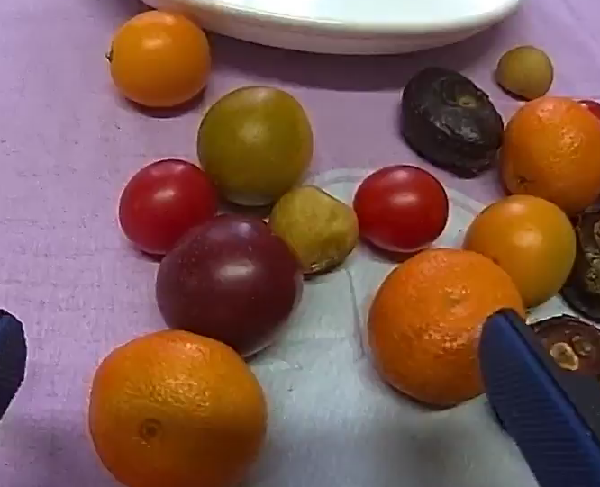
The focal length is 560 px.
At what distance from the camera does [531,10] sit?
0.29 m

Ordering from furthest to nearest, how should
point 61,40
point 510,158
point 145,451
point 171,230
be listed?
point 61,40 → point 510,158 → point 171,230 → point 145,451

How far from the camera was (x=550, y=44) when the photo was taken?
0.28 m

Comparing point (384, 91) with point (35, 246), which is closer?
point (35, 246)

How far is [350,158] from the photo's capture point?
0.20 metres

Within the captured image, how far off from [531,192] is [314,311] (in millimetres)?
88

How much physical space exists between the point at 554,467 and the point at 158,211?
0.12 metres

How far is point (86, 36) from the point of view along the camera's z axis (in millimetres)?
222

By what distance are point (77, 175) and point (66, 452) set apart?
96 millimetres

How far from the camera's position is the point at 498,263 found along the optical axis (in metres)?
0.16

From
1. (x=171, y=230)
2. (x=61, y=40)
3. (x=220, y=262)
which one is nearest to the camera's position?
(x=220, y=262)

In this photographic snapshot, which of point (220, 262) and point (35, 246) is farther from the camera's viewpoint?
point (35, 246)

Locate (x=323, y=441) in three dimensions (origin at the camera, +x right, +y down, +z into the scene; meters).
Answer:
(0.007, 0.055, 0.148)

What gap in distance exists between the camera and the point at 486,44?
26.5 cm

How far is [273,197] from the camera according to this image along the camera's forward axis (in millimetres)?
175

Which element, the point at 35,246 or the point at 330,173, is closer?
the point at 35,246

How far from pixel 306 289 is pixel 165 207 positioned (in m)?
0.05

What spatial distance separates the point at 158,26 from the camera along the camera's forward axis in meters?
0.19

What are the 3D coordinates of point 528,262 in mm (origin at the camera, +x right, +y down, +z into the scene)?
(70, 7, 160)

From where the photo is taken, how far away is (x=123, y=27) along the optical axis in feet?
0.61

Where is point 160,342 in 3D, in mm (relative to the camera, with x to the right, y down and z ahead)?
(-31, 23, 121)

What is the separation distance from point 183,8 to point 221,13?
0.02 metres

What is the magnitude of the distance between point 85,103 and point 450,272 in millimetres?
150
